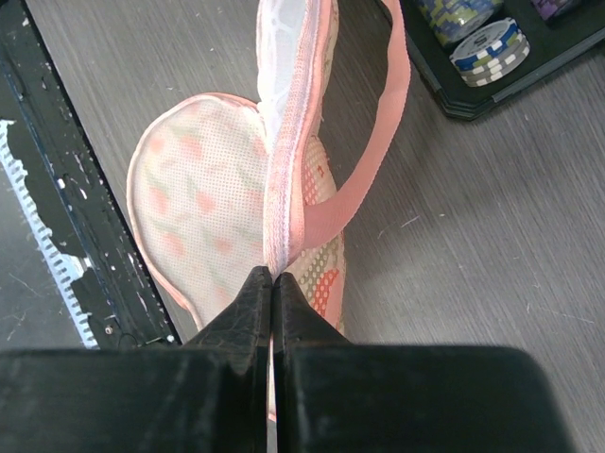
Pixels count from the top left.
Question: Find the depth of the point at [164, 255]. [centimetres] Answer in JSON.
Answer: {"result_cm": 41.8}

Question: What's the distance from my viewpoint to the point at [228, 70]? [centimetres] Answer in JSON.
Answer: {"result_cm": 36.8}

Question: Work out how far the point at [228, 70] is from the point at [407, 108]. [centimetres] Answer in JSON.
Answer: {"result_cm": 16.3}

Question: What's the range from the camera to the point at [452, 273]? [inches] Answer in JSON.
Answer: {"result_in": 13.2}

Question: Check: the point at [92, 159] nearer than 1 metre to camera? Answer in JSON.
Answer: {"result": true}

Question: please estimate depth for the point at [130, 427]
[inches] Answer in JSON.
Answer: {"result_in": 1.2}

